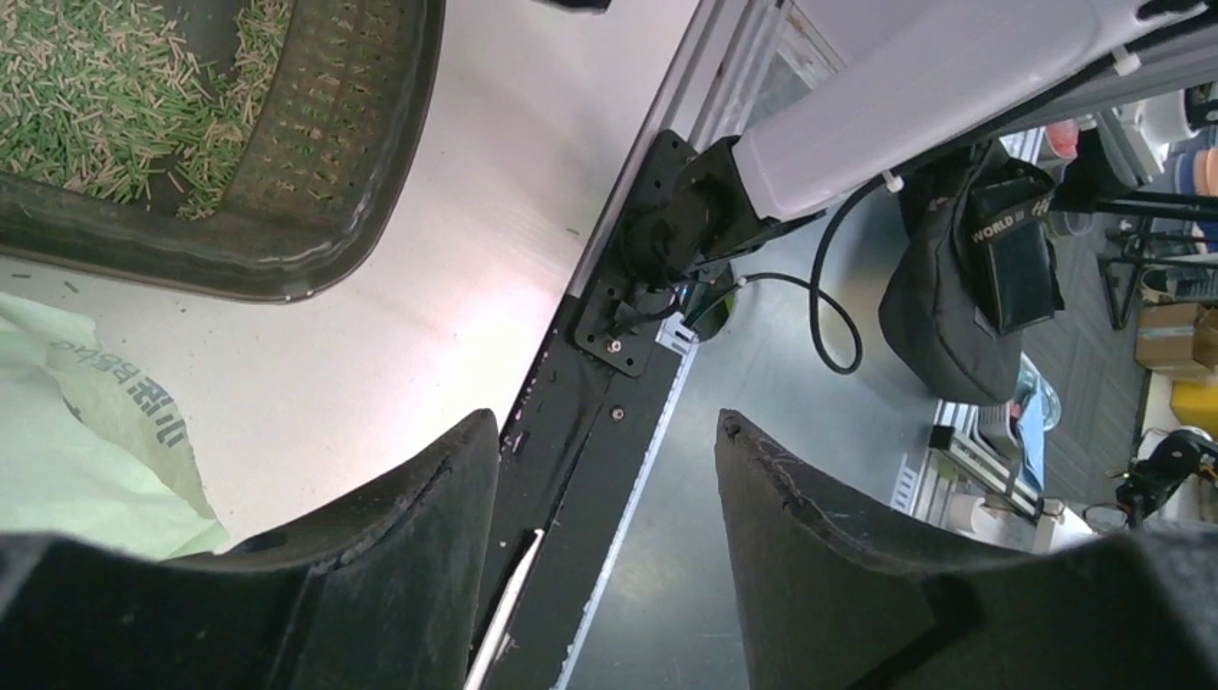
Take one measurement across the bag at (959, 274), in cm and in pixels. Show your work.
Physical span ≈ 12.7 cm
Opposite edges: (891, 277), (1008, 273)
Span in pixels = sqrt((1008 - 891)^2 + (277 - 273)^2) = 117 px
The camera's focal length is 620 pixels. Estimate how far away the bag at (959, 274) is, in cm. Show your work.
Distance = focal length * physical span / span in pixels = 620 * 12.7 / 117 = 67.3 cm
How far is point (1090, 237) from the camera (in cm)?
307.4
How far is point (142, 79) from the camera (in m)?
0.322
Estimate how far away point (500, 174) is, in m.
0.439
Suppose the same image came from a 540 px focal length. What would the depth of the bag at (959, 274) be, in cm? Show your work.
Distance = focal length * physical span / span in pixels = 540 * 12.7 / 117 = 58.6 cm
